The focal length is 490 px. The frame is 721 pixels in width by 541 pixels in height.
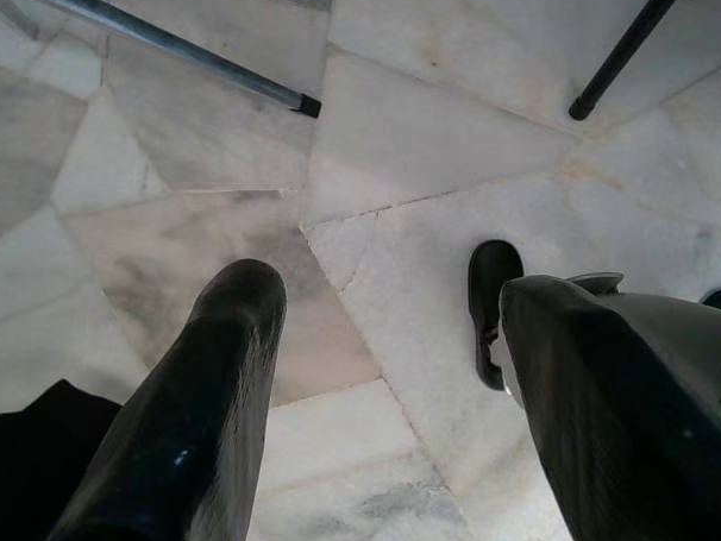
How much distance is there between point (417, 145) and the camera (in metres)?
0.630

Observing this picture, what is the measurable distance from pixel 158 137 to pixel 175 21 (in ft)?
0.517

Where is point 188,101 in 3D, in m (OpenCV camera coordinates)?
(-0.237, -0.233, 0.668)

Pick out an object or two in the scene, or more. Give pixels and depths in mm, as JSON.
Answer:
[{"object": "metal rod", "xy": [164, 42], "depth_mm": 472}]

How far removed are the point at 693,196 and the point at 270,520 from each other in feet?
2.355

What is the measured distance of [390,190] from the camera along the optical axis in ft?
2.096

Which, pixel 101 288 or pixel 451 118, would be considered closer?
pixel 451 118

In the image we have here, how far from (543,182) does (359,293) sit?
275mm

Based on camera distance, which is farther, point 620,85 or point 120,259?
point 120,259

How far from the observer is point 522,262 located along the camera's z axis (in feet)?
2.048

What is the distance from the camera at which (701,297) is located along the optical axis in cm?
60.1

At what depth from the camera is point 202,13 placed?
0.654 meters

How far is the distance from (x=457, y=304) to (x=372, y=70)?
1.066 feet

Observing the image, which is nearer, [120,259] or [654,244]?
[654,244]

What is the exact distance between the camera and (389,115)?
632mm

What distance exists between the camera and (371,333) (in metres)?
0.657

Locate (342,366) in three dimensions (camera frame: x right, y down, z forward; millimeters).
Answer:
(-25, 133, 669)

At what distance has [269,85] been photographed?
576 millimetres
